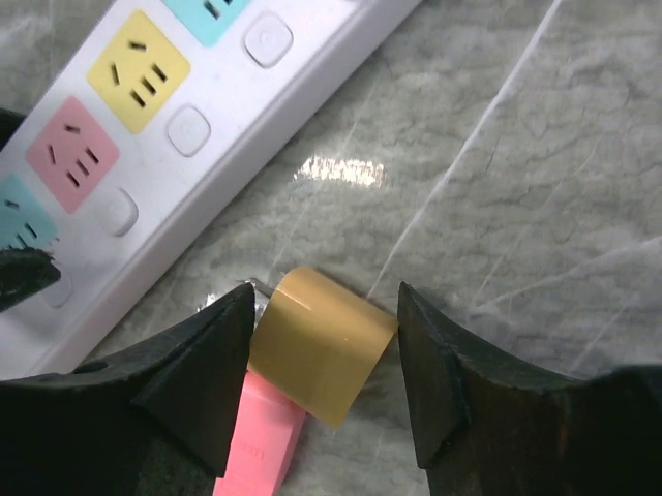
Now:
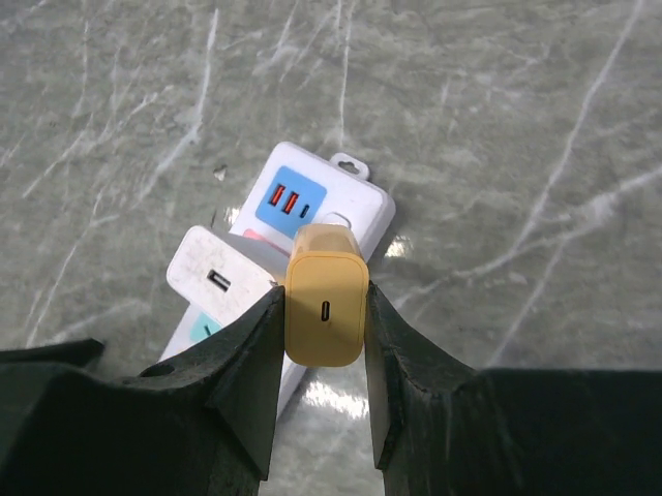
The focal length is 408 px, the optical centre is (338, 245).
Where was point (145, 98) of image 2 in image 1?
out of view
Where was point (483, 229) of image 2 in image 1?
out of view
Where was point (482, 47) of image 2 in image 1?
out of view
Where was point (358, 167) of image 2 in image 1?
out of view
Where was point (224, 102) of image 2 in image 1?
out of view
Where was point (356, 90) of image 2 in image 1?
out of view
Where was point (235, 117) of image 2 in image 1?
out of view
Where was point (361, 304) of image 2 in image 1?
moved
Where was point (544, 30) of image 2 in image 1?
out of view
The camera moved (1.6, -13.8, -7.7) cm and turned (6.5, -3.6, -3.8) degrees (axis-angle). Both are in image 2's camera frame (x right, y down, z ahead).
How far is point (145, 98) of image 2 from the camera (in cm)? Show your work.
Match in image 1: out of view, so can't triangulate
Depth ≈ 31.5 cm
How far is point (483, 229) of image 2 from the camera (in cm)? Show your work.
Match in image 1: out of view, so can't triangulate
Depth ≈ 22.8 cm
